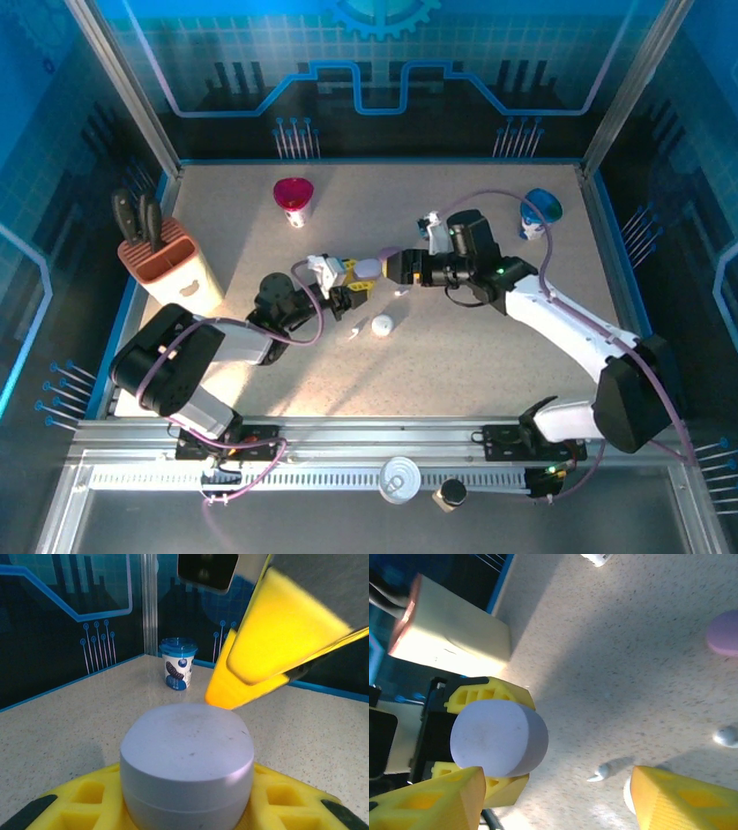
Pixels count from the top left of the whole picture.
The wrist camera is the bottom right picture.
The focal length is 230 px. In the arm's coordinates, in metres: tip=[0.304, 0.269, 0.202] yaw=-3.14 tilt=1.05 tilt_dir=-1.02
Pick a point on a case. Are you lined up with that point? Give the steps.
Case: at (498, 738)
Spot straight below the gripper: (688, 779)
Offset right in the picture ≈ -0.032 m
Offset up in the picture ≈ 0.019 m
Picture right, in the arm's axes = (cos(yaw), sin(yaw)) = (cos(-3.14), sin(-3.14)) = (-1.000, -0.002)
Picture up, in the arm's axes = (-sin(yaw), cos(yaw)) = (0.002, -1.000)
Move = offset right × picture right + offset up × picture up = -0.032 × (-1.000, -0.002) + 0.019 × (0.002, -1.000) = (0.032, -0.019) m
Goal = tip + move = (0.304, 0.269) + (0.032, -0.019) = (0.336, 0.250) m
Length of the move = √(0.032² + (-0.019)²) = 0.037 m
Lined up (within 0.02 m)? 0.037 ≥ 0.02, so no
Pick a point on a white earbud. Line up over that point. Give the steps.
White earbud: at (602, 772)
Spot straight below the gripper: (688, 779)
Offset right in the picture ≈ -0.092 m
Offset up in the picture ≈ 0.009 m
Picture right, in the arm's axes = (cos(yaw), sin(yaw)) = (cos(-3.14), sin(-3.14)) = (-1.000, -0.002)
Picture up, in the arm's axes = (-sin(yaw), cos(yaw)) = (0.002, -1.000)
Move = offset right × picture right + offset up × picture up = -0.092 × (-1.000, -0.002) + 0.009 × (0.002, -1.000) = (0.092, -0.009) m
Goal = tip + move = (0.304, 0.269) + (0.092, -0.009) = (0.396, 0.260) m
Length of the move = √(0.092² + (-0.009)²) = 0.092 m
Lined up to begin with (within 0.02 m)? 0.092 ≥ 0.02, so no
